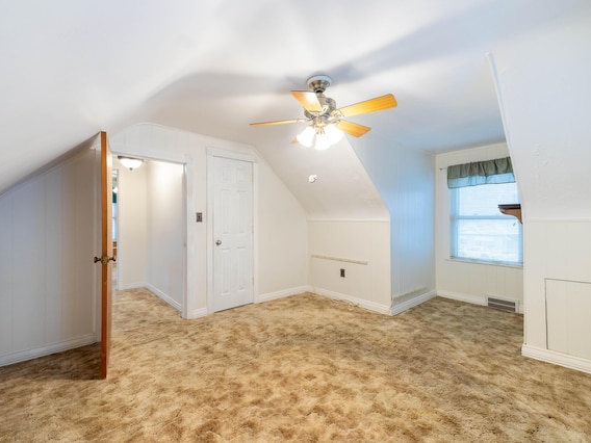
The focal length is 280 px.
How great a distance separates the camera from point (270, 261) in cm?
417

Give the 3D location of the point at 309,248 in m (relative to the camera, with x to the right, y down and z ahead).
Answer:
(0.22, 0.44, 4.69)

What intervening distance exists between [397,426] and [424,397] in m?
0.38

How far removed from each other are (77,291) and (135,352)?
2.70 ft

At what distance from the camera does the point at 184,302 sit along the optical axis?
10.9 feet

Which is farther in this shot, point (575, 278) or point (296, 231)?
point (296, 231)

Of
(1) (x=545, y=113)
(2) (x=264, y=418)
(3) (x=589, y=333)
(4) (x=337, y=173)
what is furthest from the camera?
(4) (x=337, y=173)

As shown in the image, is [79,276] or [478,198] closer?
[79,276]

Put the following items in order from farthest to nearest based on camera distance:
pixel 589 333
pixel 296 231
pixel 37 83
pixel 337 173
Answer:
pixel 296 231 → pixel 337 173 → pixel 589 333 → pixel 37 83

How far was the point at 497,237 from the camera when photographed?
13.0ft

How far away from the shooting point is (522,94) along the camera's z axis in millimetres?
1978

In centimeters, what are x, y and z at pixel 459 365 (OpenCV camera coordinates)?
(134, 118, 239)

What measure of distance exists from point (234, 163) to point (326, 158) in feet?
4.01

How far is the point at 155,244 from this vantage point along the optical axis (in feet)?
14.6

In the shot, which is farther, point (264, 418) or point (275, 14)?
point (264, 418)

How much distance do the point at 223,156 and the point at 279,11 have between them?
7.69 ft

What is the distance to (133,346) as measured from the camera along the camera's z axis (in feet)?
8.50

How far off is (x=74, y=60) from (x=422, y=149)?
4.10 metres

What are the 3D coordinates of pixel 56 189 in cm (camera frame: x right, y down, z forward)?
(-220, -29, 248)

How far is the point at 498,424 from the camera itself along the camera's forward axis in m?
1.73

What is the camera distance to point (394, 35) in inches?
64.4

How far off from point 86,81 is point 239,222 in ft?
9.00

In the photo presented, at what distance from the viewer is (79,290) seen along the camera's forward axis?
2.60m
